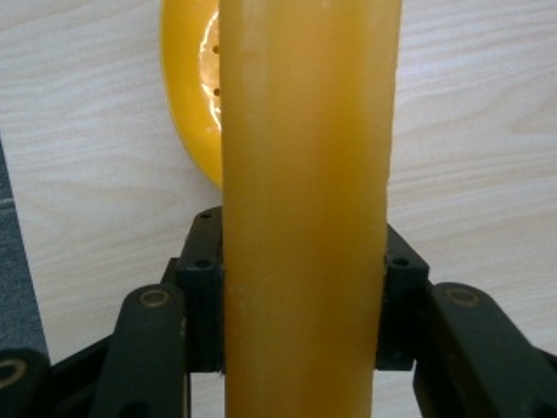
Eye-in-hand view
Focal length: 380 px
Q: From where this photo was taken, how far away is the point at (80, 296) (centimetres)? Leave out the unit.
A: 20
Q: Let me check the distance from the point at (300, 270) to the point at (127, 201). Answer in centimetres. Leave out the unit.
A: 16
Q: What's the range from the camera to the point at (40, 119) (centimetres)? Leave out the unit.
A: 19
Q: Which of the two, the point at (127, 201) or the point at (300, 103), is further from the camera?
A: point at (127, 201)
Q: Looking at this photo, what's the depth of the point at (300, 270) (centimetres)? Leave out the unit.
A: 7
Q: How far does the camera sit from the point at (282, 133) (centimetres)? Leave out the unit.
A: 7
